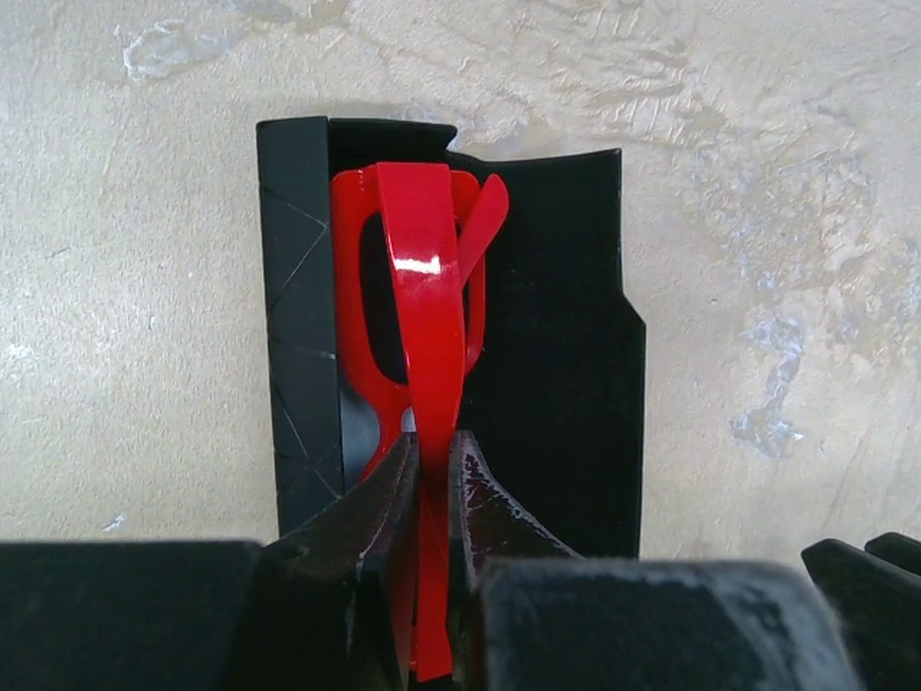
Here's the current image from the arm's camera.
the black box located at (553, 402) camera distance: 17.8 cm
